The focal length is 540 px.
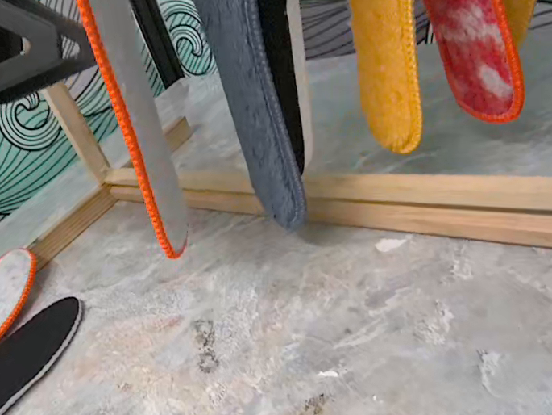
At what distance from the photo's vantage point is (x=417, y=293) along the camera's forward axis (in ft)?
1.167

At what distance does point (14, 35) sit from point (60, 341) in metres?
0.246

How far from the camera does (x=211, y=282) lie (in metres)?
0.440

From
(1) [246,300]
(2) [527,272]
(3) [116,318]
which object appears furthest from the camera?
(3) [116,318]

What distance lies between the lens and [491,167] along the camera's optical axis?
44.4 centimetres

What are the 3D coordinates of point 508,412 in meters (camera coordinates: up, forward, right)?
(-0.091, 0.270, 0.106)

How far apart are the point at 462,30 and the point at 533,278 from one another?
161 mm

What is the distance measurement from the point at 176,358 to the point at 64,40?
204 millimetres

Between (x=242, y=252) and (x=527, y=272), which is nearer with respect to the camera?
(x=527, y=272)

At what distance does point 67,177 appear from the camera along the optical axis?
0.783 m

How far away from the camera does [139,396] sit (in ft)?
1.152

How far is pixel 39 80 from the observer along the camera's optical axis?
0.981 feet

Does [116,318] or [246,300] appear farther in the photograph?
[116,318]

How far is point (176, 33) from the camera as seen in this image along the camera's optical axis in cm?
92.0

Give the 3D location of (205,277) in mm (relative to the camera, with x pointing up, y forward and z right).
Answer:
(-55, 450, -60)

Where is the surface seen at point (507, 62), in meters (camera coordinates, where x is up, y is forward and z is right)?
(0.081, 0.406, 0.141)

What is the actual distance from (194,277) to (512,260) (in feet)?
0.749

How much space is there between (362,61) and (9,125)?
1.968 feet

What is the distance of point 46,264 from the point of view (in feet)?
1.887

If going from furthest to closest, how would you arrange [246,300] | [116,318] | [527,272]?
[116,318]
[246,300]
[527,272]

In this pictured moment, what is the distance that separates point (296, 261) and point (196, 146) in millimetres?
315

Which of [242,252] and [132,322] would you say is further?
[242,252]

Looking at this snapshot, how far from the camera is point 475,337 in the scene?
0.314 m
